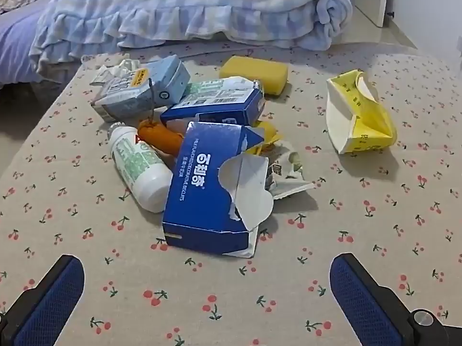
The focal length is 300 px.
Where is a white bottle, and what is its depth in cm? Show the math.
Pixel: (142, 169)
Edge pixels: (122, 180), (156, 153)
Size in pixels = √((156 - 122)² + (180 - 153)²) = 43 px
True size ≈ 3.9 cm
Distance = focal length × true size / size in pixels = 300 × 3.9 / 43 = 27.2 cm
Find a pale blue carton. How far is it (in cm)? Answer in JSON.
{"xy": [140, 89], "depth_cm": 30.6}
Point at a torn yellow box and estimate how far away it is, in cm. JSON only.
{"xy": [361, 119], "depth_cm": 28.3}
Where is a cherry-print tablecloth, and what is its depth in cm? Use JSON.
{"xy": [255, 338], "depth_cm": 17.1}
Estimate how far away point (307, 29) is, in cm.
41.9
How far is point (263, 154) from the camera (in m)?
0.27
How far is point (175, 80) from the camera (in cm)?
29.9
